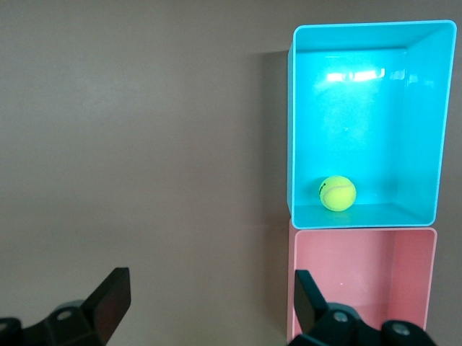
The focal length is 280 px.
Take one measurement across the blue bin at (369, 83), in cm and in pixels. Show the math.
Real size ≈ 32.5 cm
Edge pixels: (371, 226), (372, 23)
Size in pixels = √((372 − 371)² + (226 − 23)²) = 203 px
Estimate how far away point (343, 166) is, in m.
0.55
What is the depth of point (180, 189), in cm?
56.3
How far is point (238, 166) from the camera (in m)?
0.55
